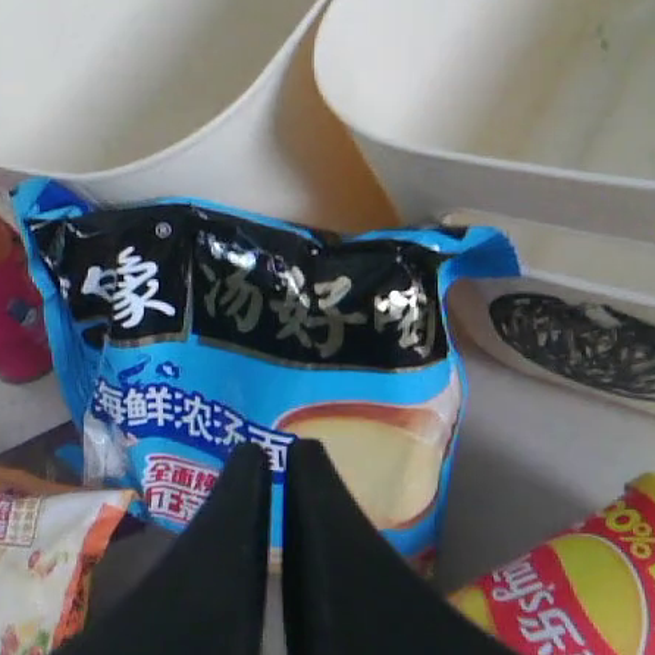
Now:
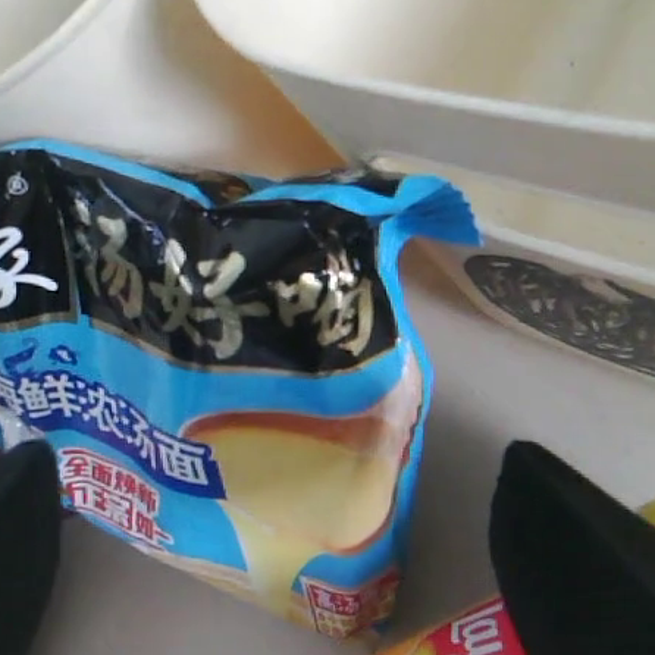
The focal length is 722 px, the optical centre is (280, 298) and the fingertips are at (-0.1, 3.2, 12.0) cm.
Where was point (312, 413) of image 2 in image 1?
[386, 402]
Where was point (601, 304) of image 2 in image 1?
[596, 330]
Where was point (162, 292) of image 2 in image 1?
[280, 308]
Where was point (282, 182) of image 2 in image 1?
[375, 230]
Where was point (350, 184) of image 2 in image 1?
[432, 230]
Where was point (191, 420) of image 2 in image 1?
[286, 413]
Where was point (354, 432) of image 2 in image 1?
[416, 421]
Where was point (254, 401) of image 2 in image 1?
[342, 394]
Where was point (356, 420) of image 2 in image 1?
[418, 411]
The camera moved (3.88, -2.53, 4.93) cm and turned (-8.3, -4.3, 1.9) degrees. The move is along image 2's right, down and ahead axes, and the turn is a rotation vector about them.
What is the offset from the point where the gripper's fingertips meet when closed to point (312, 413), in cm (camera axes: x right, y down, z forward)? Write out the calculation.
Same point in image 1: (386, 402)
Lens distortion: small
Corrected for the turn = (386, 402) rotated by (8.3, 4.3, -1.9) degrees = (442, 293)
Disparity in x = 442 - 312 = 130 px
Pixels from centre = 442 - 280 = 162 px
Depth = (focal length * move right - pixels from centre * move ahead) / disparity = (722 * 3.88 - 162 * 4.93) / 130 = (2801.36 - 798.66) / 130 = 2002.7 / 130 = 15.4 cm
Right of the camera = (x - centre x) * depth / focal length = (312 - 280) * 15.4 / 722 = 0.7 cm
Down from the camera = (y - centre y) * depth / focal length = (413 - 298) * 15.4 / 722 = 2.5 cm
Offset = (right, down, depth) - fingertips = (0.7, 2.5, 15.4) - (-0.1, 3.2, 12.0) = (0.8, -0.7, 3.4) cm
If I closed now, would that point be between the fingertips? no
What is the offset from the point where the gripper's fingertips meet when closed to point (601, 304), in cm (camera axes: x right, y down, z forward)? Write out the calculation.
Same point in image 1: (596, 330)
Lens distortion: small
Corrected for the turn = (596, 330) rotated by (8.3, 4.3, -1.9) degrees = (664, 212)
Disparity in y = 212 - 304 = -92 px
Pixels from centre = 212 - 298 = -86 px
Depth = (focal length * move down - pixels from centre * move ahead) / disparity = (722 * (-2.53) - (-86) * 4.93) / (-92) = (-1826.66 - (-423.98)) / (-92) = -1402.68 / (-92) = 15.2 cm
Right of the camera = (x - centre x) * depth / focal length = (601 - 280) * 15.2 / 722 = 6.8 cm
Down from the camera = (y - centre y) * depth / focal length = (304 - 298) * 15.2 / 722 = 0.1 cm
Offset = (right, down, depth) - fingertips = (6.8, 0.1, 15.2) - (-0.1, 3.2, 12.0) = (6.9, -3.1, 3.2) cm
If I closed now, would that point be between the fingertips? no
